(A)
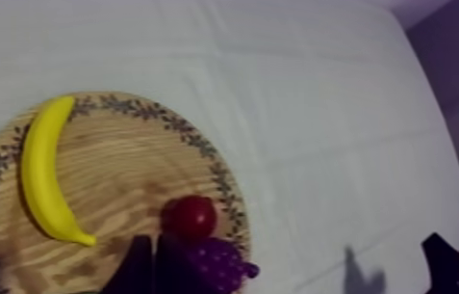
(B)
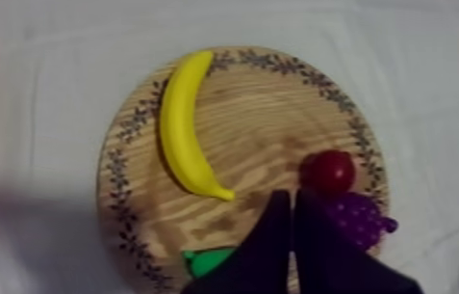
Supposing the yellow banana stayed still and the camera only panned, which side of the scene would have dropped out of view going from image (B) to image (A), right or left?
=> Left.
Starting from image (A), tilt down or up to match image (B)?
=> Down.
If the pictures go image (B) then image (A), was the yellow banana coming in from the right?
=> Yes.
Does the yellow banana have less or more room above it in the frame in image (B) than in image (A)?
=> Less.
